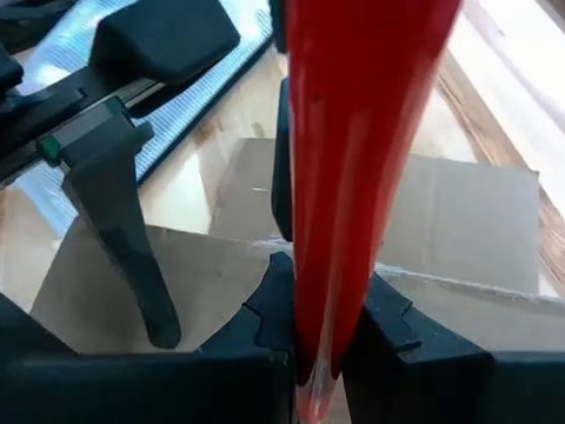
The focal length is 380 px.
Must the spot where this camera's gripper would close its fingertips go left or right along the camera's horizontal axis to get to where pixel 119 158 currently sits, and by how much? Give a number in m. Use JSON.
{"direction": "left", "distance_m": 0.067}

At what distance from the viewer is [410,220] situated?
0.274 m

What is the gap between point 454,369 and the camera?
0.131ft

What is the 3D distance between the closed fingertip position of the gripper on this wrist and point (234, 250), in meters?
0.065

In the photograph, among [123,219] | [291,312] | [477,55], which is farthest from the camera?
[477,55]

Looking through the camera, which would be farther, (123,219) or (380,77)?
(123,219)

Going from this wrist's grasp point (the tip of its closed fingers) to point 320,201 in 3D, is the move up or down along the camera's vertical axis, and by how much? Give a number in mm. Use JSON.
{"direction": "up", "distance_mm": 20}

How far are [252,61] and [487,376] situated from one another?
0.366m

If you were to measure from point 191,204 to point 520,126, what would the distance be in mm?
266

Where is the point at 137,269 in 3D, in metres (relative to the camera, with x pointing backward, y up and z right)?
(-0.151, -0.023, -0.058)

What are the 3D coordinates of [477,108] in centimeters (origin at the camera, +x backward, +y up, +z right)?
(-30.2, 8.2, 15.5)

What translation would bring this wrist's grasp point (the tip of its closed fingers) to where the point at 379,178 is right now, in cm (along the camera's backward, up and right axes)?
(5.5, 2.3, 0.3)

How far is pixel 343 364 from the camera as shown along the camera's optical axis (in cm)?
8.1

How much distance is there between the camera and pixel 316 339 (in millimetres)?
75

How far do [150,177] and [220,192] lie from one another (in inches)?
2.75

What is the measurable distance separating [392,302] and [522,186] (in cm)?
24.9

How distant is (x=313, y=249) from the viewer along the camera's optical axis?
0.063 m

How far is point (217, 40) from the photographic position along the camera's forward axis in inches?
5.01

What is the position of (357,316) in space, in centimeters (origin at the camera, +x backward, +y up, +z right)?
(-7.1, -1.9, 1.4)

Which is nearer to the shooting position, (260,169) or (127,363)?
(127,363)

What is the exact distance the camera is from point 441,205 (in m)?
0.275

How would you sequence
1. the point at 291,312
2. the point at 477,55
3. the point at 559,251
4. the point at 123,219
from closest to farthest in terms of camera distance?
the point at 291,312 < the point at 123,219 < the point at 559,251 < the point at 477,55

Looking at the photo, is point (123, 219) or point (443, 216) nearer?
point (123, 219)

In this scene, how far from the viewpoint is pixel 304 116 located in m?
0.053

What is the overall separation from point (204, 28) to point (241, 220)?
0.611ft

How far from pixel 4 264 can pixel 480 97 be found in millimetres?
428

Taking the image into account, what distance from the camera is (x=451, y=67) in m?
0.322
